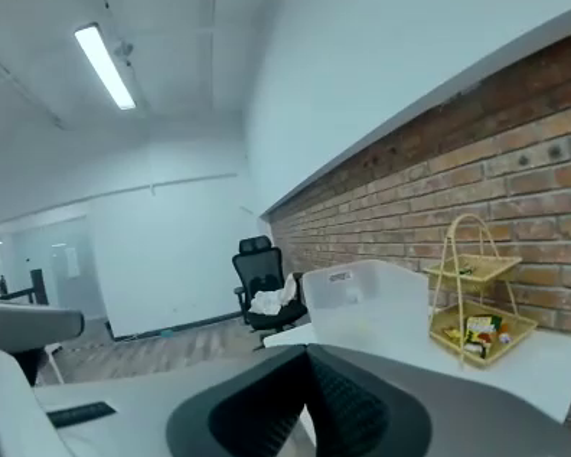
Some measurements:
Let me know the depth of point (178, 59). Report lengths in metres. Format: JSON
Answer:
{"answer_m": 1.86}
Let me know the depth of point (332, 169). Report lengths in metres. Format: JSON
Answer:
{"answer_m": 1.23}
Let me know the depth of point (126, 355). Report lengths in metres. Format: JSON
Answer:
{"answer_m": 2.11}
